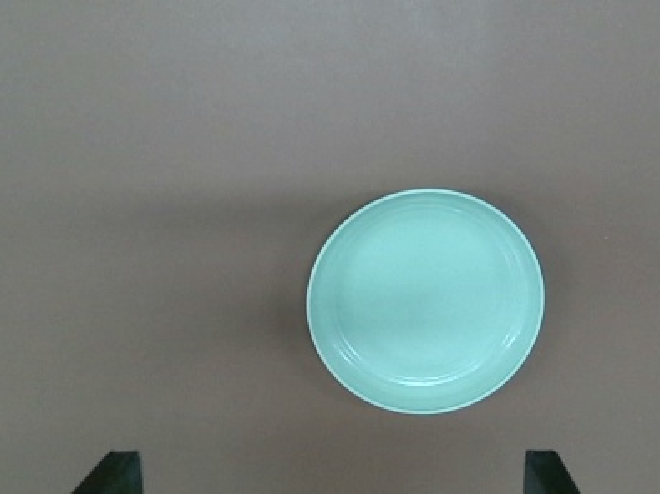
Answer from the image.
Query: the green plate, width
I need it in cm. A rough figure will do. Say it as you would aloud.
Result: Twenty centimetres
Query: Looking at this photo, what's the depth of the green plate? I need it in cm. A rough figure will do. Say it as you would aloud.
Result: Fifty-six centimetres
